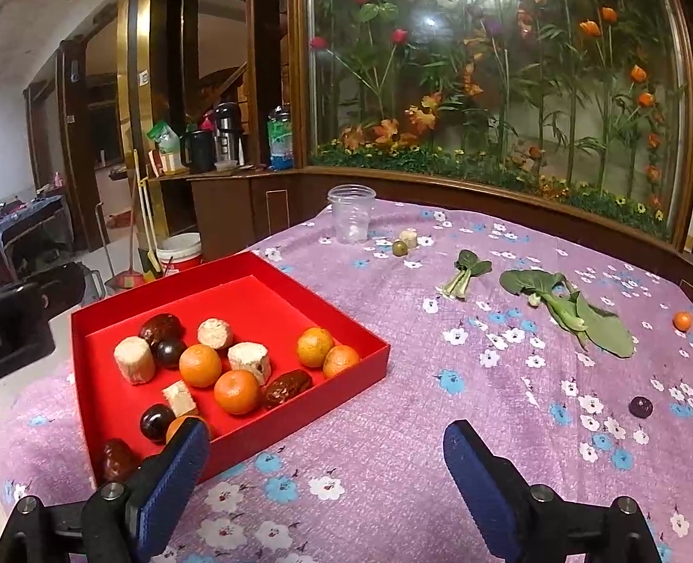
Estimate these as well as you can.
Which has the lower depth value, the surface at 233,207 or the smaller sprig seen at 465,276? The smaller sprig seen at 465,276 is closer to the camera.
How far are the smaller sprig seen at 465,276 and the red tray seen at 309,396 from each other? Roughly 11.9 inches.
Give me the depth of the green fruit seen at 399,248. It's 19.7 inches away.
how far the table seen at 385,527 from the green fruit seen at 399,248 I'd say 15.7 inches.
What's the depth to the surface at 274,450? Roughly 8.0 inches.
which one is more distant the table seen at 385,527 or the red tray seen at 309,396 That would be the red tray.
